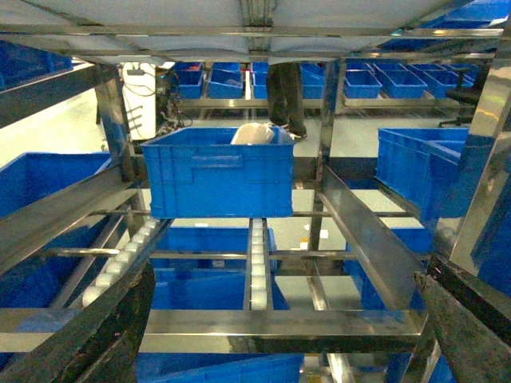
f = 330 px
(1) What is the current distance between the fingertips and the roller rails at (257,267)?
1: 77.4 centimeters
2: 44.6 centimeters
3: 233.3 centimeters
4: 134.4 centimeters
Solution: 2
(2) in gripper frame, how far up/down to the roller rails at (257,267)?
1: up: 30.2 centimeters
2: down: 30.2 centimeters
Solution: 2
